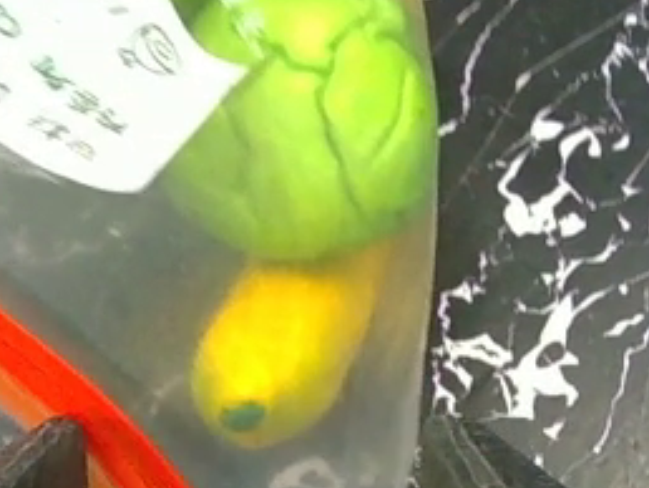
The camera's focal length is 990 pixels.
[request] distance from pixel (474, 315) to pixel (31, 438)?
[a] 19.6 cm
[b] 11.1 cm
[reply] [a] 19.6 cm
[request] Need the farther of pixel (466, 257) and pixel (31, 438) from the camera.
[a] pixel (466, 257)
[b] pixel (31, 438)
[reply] [a] pixel (466, 257)
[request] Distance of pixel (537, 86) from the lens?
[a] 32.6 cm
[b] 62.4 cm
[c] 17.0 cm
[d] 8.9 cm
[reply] [a] 32.6 cm
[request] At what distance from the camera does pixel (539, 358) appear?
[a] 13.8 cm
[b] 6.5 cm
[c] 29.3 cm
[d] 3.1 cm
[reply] [c] 29.3 cm
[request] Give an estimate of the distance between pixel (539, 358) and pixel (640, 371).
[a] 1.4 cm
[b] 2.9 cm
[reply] [b] 2.9 cm
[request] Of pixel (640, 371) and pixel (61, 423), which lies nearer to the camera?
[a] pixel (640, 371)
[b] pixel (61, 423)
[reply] [b] pixel (61, 423)
